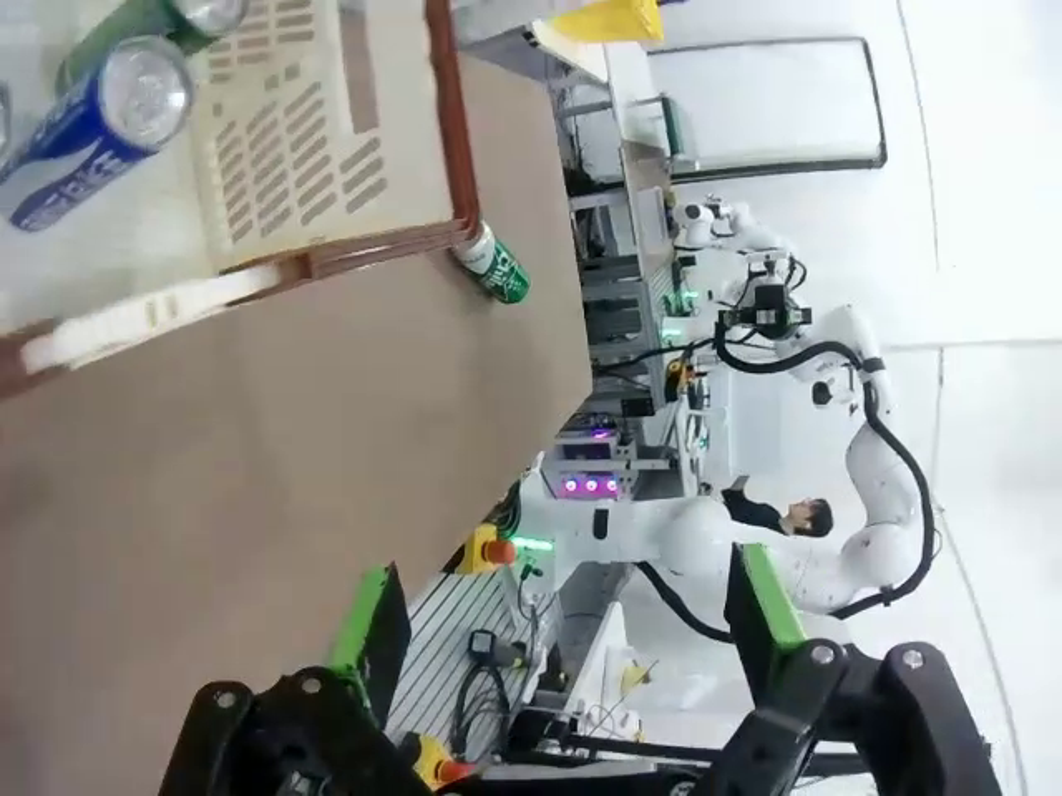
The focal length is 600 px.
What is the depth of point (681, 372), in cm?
286.3
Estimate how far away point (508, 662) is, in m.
1.012
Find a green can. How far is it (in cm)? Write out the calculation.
Pixel: (485, 256)
Opposite edges: (480, 280), (510, 252)
Size in the image = √((510 − 480)² + (280 − 252)²) = 41 px
True size ≈ 5.0 cm
Distance from the camera = focal length × true size / size in the image = 600 × 5.0 / 41 = 73.2 cm
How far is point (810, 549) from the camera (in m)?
0.911
